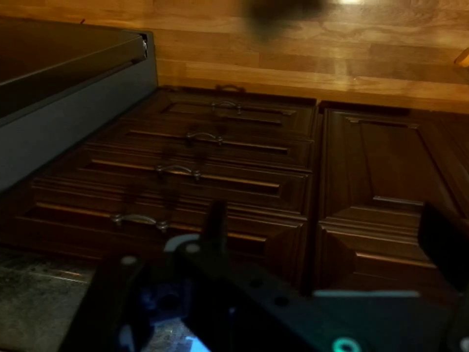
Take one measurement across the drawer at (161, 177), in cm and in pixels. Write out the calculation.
Physical span: about 50.4 cm
Edge pixels: (55, 164), (306, 196)
Span in pixels = sqrt((306 - 55)^2 + (196 - 164)^2) = 253 px
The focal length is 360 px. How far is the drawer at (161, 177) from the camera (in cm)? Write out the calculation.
Distance = focal length * physical span / span in pixels = 360 * 50.4 / 253 = 71.7 cm
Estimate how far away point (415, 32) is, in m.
1.070
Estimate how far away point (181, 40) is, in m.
1.203
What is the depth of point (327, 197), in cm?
66.6
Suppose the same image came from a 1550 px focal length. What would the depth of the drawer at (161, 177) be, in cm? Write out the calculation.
Distance = focal length * physical span / span in pixels = 1550 * 50.4 / 253 = 308.8 cm
